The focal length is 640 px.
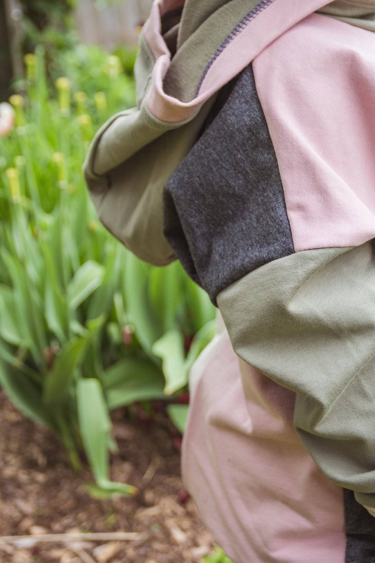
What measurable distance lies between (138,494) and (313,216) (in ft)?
5.04

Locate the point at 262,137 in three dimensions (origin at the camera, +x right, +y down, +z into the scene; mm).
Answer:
(76, -146, 646)

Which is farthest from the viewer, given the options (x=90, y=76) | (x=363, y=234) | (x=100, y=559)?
(x=90, y=76)

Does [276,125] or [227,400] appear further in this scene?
[227,400]

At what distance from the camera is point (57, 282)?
1911 millimetres

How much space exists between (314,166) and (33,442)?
1713 millimetres

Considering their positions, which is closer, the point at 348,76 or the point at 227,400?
the point at 348,76

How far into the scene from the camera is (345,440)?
0.66m

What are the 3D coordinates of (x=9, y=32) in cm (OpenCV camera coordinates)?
(-125, -175, 451)

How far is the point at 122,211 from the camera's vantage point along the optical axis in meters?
0.90

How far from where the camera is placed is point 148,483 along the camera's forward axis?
6.46 ft

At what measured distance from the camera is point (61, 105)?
8.63 feet

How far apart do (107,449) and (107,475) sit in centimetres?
19

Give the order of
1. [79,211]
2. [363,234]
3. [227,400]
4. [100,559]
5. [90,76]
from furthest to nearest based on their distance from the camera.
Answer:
[90,76] → [79,211] → [100,559] → [227,400] → [363,234]

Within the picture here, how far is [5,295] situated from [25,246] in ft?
0.55

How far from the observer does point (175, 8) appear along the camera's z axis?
865 mm

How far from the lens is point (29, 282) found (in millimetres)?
1908

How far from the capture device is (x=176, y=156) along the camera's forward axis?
0.76 m

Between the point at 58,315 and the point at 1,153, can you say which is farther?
the point at 1,153

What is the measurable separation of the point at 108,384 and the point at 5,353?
1.06 ft

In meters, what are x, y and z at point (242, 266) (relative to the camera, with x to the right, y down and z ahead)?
(0.06, -0.01, 0.64)

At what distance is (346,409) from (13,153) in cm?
217

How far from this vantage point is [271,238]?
2.06 feet
